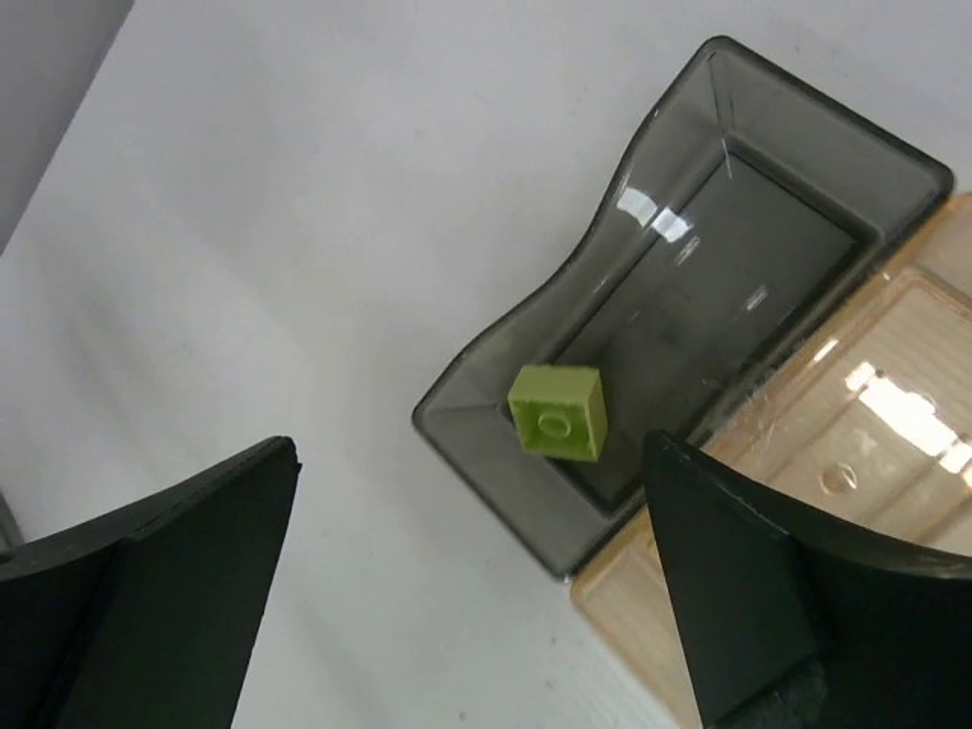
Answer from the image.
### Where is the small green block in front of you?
The green block is in the grey see-through bin.

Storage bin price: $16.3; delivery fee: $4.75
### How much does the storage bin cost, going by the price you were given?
The storage bin costs $16.3.

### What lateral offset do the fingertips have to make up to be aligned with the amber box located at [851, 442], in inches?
5.3 inches to the right

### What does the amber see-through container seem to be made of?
Clear tinted plastic

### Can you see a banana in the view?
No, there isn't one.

